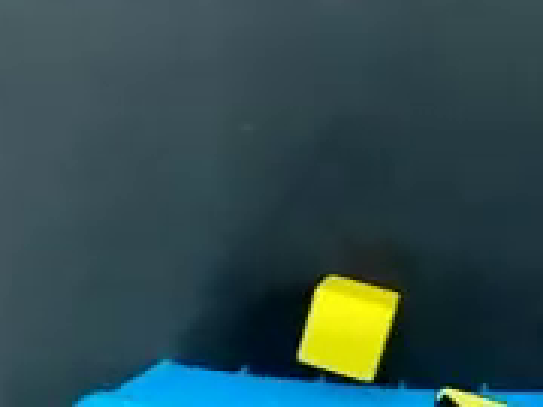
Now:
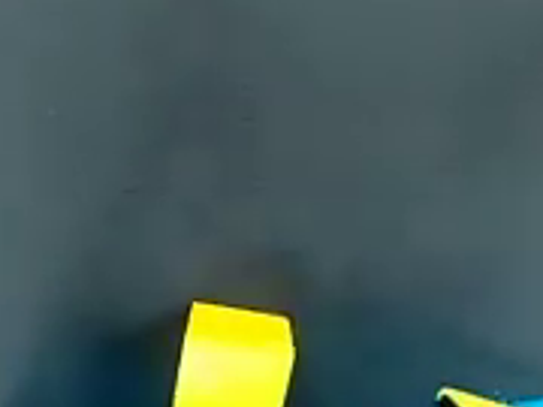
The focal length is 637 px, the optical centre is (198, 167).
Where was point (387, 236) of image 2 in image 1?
[476, 238]
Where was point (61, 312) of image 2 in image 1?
[229, 273]
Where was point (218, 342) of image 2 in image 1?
[339, 297]
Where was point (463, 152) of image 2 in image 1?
[539, 177]
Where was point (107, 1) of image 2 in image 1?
[284, 48]
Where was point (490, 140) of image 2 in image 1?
out of view
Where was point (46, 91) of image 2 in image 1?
[236, 109]
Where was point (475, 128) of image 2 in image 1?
out of view
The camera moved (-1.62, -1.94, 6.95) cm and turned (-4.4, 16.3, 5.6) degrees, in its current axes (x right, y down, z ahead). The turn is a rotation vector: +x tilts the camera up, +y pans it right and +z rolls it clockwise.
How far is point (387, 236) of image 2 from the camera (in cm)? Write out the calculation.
Same point in image 1: (476, 238)
Lens distortion: too large to triangulate
Depth by eye ≈ 18.7 cm
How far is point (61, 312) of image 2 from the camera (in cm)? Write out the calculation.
Same point in image 1: (229, 273)
Lens distortion: small
Without the rotation = (229, 273) rotated by (4.4, -16.3, -5.6) degrees = (54, 230)
Shift in y = 230 - 312 = -82 px
Pixels from centre = 230 - 167 = 63 px
Depth = (focal length * move down - pixels from centre * move ahead) / shift = (637 * (-1.94) - 63 * 6.95) / (-82) = (-1235.78 - 437.85) / (-82) = -1673.63 / (-82) = 20.4 cm
